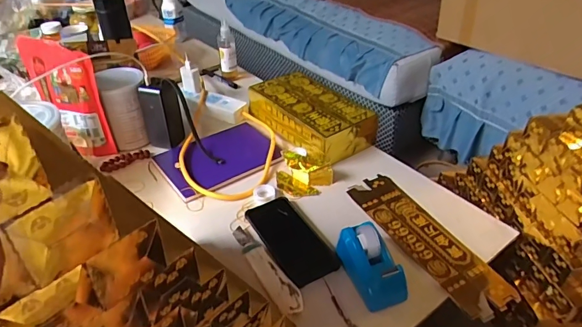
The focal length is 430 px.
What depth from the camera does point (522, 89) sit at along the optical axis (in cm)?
126.1

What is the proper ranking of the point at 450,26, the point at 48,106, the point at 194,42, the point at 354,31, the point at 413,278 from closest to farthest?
1. the point at 413,278
2. the point at 48,106
3. the point at 194,42
4. the point at 450,26
5. the point at 354,31

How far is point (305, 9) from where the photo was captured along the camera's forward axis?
5.777ft

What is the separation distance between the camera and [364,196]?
0.72 meters

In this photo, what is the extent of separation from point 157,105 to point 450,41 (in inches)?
43.29

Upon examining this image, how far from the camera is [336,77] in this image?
1.58 metres

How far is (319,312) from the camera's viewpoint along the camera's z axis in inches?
21.47

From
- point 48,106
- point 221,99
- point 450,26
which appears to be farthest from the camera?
point 450,26

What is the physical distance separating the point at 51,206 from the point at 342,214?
53.7cm

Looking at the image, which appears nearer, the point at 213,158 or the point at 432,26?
the point at 213,158

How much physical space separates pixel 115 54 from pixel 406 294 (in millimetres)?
673

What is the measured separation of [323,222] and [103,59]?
532 mm

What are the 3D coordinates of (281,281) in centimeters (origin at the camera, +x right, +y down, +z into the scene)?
(-1.2, 15.7, 56.5)

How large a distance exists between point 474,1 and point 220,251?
1.16 m

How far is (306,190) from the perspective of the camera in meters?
0.74

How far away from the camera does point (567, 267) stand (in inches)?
22.89

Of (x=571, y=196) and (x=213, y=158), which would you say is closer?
(x=571, y=196)

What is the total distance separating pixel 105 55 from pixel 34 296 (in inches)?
28.12

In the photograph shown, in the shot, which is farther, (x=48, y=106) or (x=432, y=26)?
(x=432, y=26)

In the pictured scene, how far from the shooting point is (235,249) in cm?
61.7

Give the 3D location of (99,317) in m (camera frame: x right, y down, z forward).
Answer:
(-0.108, 0.087, 0.241)

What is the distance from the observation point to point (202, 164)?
778 mm

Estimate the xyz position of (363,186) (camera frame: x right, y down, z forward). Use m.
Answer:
(0.126, 0.040, 0.746)
